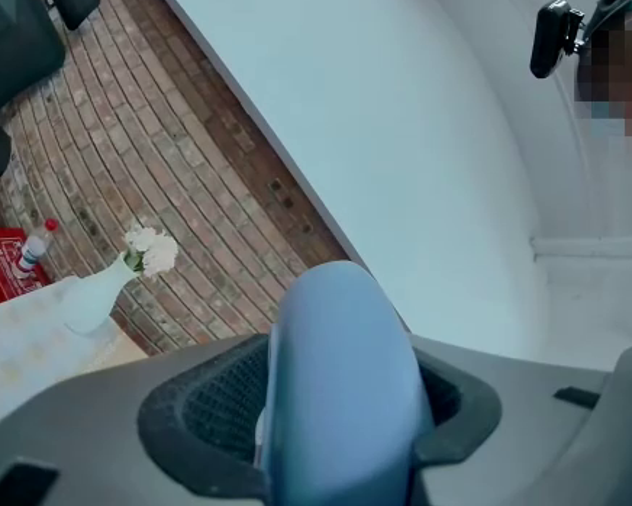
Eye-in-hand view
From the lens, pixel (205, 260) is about 0.71 metres away.
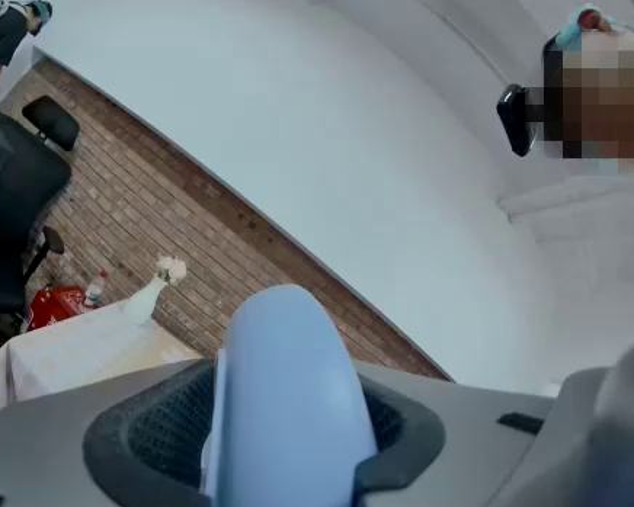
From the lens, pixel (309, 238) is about 1.05 metres away.
